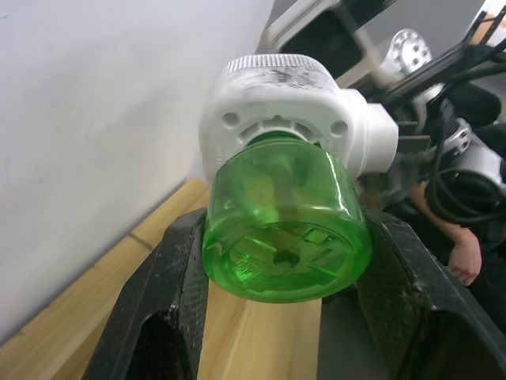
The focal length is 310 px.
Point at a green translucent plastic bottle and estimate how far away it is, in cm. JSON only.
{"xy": [287, 235], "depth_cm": 7.4}
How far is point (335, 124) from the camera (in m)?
0.11
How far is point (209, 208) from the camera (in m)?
0.09
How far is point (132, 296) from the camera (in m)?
0.06
